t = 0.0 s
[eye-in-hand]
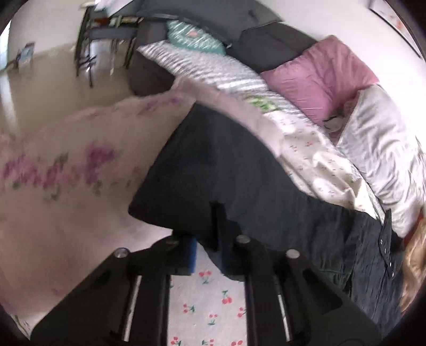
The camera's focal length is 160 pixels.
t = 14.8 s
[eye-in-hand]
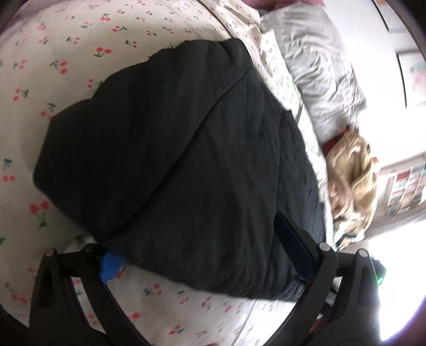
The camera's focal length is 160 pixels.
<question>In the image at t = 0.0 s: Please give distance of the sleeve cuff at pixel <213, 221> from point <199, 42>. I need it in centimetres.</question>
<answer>95.1cm</answer>
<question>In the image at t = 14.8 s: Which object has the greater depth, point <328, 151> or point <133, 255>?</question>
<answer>point <328, 151></answer>
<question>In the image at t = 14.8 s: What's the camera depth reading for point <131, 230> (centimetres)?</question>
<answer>6.4cm</answer>
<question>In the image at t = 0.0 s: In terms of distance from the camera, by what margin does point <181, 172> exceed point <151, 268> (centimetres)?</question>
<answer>6.7cm</answer>
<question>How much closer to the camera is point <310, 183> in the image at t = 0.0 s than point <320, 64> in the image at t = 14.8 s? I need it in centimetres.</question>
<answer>22.5cm</answer>
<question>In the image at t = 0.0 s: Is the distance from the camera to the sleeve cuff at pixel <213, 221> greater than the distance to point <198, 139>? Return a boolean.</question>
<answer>false</answer>
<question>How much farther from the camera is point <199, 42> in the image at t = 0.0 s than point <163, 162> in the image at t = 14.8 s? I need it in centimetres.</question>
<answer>62.0cm</answer>
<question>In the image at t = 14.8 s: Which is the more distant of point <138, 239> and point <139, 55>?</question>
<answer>point <139, 55></answer>
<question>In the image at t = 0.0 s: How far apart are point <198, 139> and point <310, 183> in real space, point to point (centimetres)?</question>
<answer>26.0cm</answer>
